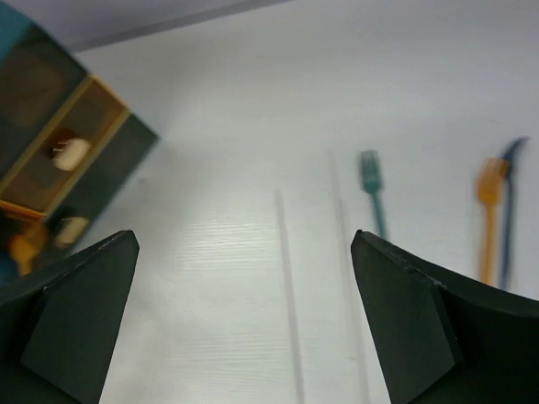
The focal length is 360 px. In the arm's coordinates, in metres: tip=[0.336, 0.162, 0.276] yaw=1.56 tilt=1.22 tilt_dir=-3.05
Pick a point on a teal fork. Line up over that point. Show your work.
Teal fork: pixel (372, 185)
Going straight down, the gripper lands at: (314, 289)
Gap right in the image ≈ 0.074 m
Gap up in the image ≈ 0.114 m
Image right, in the arm's axes = (cos(yaw), sin(yaw)) = (cos(1.56), sin(1.56)) = (0.011, 1.000)
Image up, in the arm's axes = (-sin(yaw), cos(yaw)) = (-1.000, 0.011)
Move = gap right × image right + gap up × image up = 0.074 × (0.011, 1.000) + 0.114 × (-1.000, 0.011) = (-0.113, 0.075) m
Target = tip + move = (0.336, 0.162) + (-0.113, 0.075) = (0.223, 0.237) m
Length of the move = √((-0.113)² + 0.075²) = 0.136 m
Lined up to begin with (within 0.02 m)? 0.136 ≥ 0.02, so no
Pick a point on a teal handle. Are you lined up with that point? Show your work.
Teal handle: pixel (376, 204)
Going straight down, the gripper lands at: (314, 289)
Gap right in the image ≈ 0.076 m
Gap up in the image ≈ 0.091 m
Image right, in the arm's axes = (cos(yaw), sin(yaw)) = (cos(1.56), sin(1.56)) = (0.011, 1.000)
Image up, in the arm's axes = (-sin(yaw), cos(yaw)) = (-1.000, 0.011)
Move = gap right × image right + gap up × image up = 0.076 × (0.011, 1.000) + 0.091 × (-1.000, 0.011) = (-0.090, 0.077) m
Target = tip + move = (0.336, 0.162) + (-0.090, 0.077) = (0.246, 0.239) m
Length of the move = √((-0.090)² + 0.077²) = 0.118 m
Lined up (within 0.02 m)? 0.118 ≥ 0.02, so no
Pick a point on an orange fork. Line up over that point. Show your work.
Orange fork: pixel (490, 176)
Going straight down, the gripper lands at: (314, 289)
Gap right in the image ≈ 0.193 m
Gap up in the image ≈ 0.110 m
Image right, in the arm's axes = (cos(yaw), sin(yaw)) = (cos(1.56), sin(1.56)) = (0.011, 1.000)
Image up, in the arm's axes = (-sin(yaw), cos(yaw)) = (-1.000, 0.011)
Move = gap right × image right + gap up × image up = 0.193 × (0.011, 1.000) + 0.110 × (-1.000, 0.011) = (-0.108, 0.194) m
Target = tip + move = (0.336, 0.162) + (-0.108, 0.194) = (0.228, 0.356) m
Length of the move = √((-0.108)² + 0.194²) = 0.222 m
Lined up to begin with (within 0.02 m)? 0.222 ≥ 0.02, so no
